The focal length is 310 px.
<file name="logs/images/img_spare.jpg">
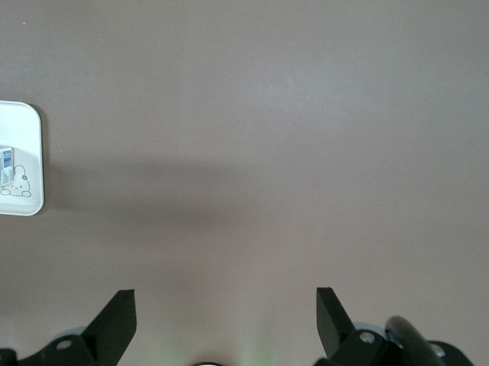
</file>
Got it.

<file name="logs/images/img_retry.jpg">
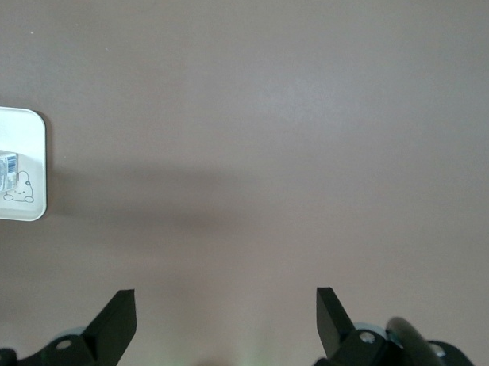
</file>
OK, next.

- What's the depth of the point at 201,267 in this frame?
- About 63.3 cm.
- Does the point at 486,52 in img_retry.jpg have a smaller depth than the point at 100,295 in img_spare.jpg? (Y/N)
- Y.
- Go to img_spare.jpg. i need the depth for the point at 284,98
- About 56.7 cm.
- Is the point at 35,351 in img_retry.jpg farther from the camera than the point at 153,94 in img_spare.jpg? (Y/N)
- Y.
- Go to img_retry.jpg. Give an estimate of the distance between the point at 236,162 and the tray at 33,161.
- About 39.6 cm.
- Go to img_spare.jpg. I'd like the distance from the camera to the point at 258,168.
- About 59.3 cm.
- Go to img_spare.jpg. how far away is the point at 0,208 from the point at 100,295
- About 26.2 cm.
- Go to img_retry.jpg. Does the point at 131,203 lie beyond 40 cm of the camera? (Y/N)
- Y.
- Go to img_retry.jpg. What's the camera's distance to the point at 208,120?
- About 58.4 cm.
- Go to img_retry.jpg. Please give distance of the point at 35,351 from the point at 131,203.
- About 40.6 cm.
